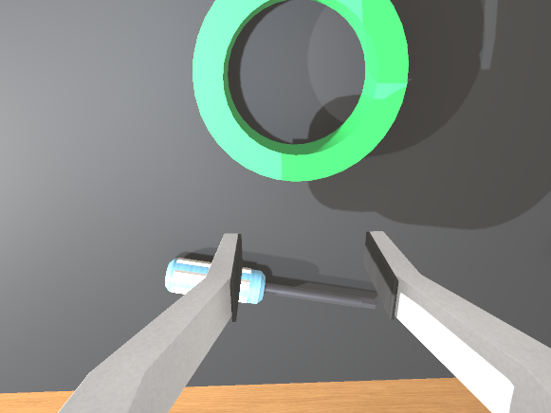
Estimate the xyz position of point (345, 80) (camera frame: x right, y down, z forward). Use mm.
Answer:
(39, -70, 202)

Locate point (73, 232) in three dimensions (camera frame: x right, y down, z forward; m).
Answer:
(-0.132, 0.017, 0.235)

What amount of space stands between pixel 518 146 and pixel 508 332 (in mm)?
192

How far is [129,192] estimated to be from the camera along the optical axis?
22.5 centimetres

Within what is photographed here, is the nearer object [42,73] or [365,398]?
[42,73]

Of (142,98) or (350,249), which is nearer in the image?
(142,98)

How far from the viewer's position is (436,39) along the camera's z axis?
19.5cm

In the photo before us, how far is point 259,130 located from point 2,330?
240 millimetres

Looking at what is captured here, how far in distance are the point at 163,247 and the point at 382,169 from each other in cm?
14.9

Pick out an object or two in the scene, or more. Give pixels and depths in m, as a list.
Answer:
- screwdriver (251, 285): 0.230 m

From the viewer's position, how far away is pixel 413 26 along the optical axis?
0.192 metres

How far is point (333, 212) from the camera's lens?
23.4cm

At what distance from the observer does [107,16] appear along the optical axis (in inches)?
7.34

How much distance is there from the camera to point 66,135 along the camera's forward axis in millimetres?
210

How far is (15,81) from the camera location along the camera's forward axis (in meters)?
0.198

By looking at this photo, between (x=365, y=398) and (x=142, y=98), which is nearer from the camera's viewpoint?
(x=142, y=98)

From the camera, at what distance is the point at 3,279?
24.8 cm

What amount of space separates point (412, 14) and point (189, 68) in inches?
4.77
